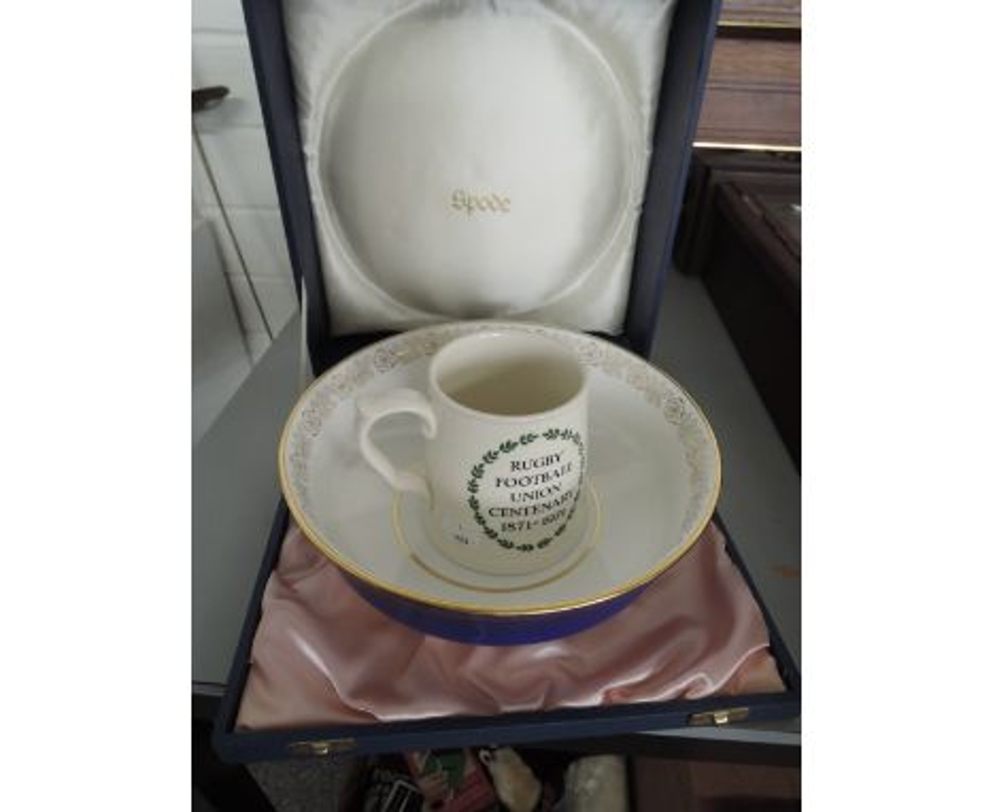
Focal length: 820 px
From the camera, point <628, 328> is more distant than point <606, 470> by 98 mm.
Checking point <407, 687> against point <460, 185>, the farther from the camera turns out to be point <460, 185>.
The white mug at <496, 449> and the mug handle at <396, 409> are 58 mm apart.
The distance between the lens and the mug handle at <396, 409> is 437 mm.
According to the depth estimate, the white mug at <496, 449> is 425 mm from the camera.
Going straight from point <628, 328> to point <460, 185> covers 170 mm.
